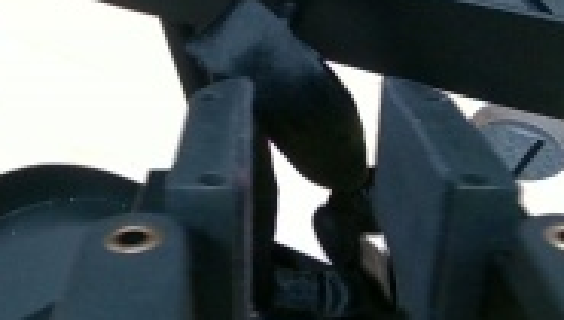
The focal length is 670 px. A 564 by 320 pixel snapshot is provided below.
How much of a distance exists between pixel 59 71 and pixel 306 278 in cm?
22.8

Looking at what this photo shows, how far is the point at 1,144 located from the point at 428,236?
324 mm

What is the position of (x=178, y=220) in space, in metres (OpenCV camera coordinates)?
(-0.011, 0.007, 0.073)

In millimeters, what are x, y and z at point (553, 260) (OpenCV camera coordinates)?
(27, 10, 67)

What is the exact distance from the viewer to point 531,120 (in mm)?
339

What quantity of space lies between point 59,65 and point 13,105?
0.118 feet

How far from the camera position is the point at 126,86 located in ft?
1.221

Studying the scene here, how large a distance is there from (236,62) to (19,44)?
348 millimetres

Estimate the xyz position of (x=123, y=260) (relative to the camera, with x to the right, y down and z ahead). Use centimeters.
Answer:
(-1.6, 1.0, 6.6)

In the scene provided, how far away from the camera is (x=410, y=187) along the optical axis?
0.088 metres

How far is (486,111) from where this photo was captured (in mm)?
339

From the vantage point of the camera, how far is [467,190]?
2.93 inches

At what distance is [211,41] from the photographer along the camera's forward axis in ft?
0.319

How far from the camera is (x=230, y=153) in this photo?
0.079 metres

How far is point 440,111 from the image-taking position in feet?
0.304

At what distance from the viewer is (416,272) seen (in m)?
0.086

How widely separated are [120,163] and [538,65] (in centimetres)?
26.3
